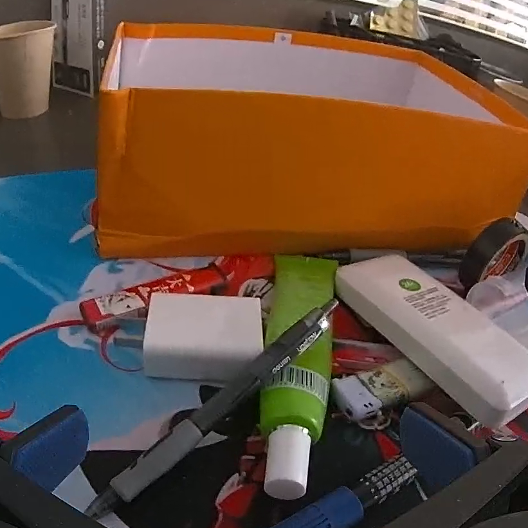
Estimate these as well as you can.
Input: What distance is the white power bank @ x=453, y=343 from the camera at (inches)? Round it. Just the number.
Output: 8
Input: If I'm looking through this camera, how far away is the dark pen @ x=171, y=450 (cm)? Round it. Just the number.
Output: 17
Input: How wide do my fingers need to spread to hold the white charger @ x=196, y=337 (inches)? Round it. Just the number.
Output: 2
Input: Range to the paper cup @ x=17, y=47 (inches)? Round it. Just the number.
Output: 15
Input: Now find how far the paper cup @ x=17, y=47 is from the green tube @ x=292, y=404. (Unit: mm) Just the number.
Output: 409
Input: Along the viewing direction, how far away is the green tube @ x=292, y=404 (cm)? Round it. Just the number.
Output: 19
